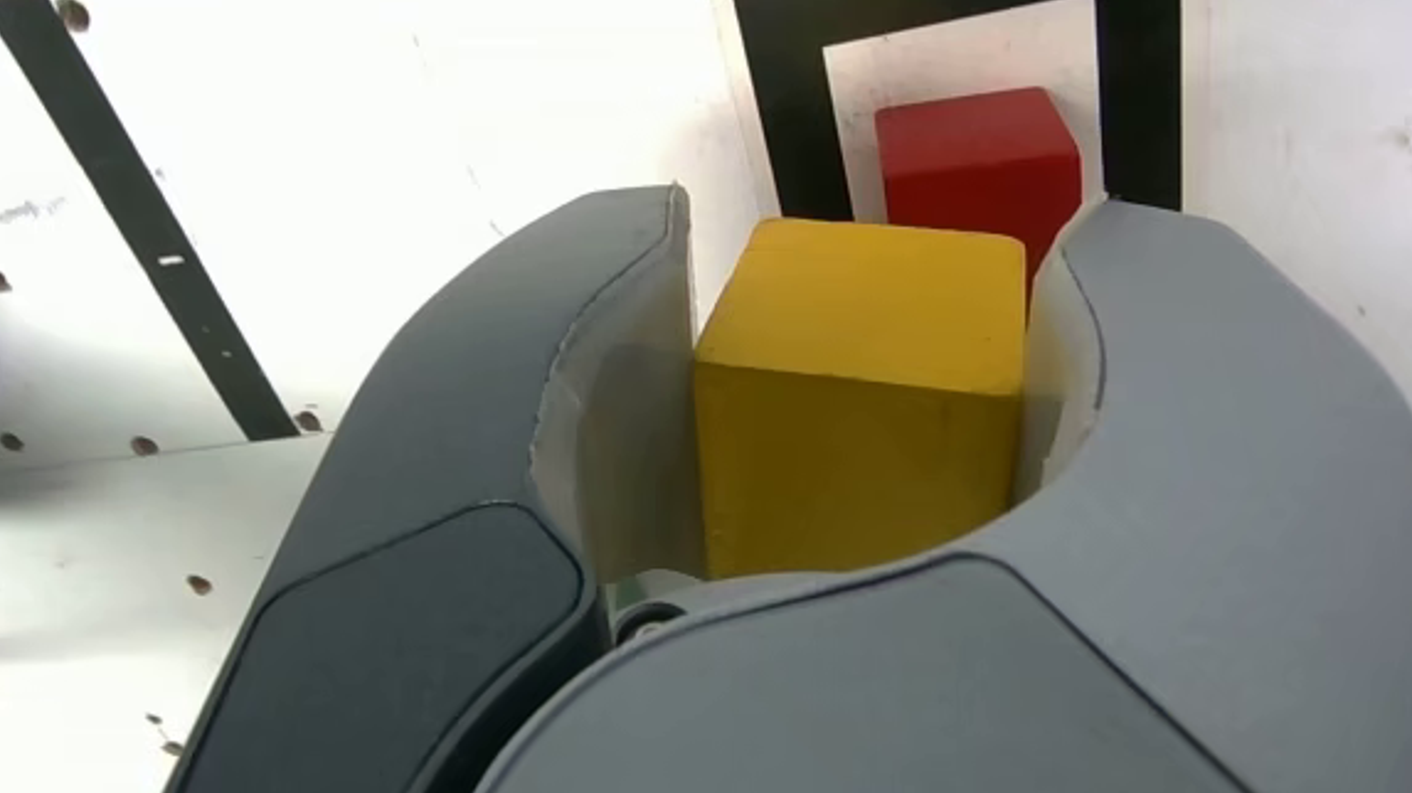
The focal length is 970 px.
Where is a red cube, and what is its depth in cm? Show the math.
Position in the image: (981, 161)
Edge pixels: (885, 201), (1080, 175)
Apparent size = √((1080 − 885)² + (201 − 175)²) = 197 px
Physical size ≈ 4.0 cm
Distance = focal length × physical size ÷ apparent size = 970 × 4.0 ÷ 197 = 19.7 cm
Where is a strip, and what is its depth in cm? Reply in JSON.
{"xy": [30, 25], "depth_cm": 24.9}
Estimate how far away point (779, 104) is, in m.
0.236
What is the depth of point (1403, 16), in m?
0.208
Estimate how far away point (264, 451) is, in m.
0.318
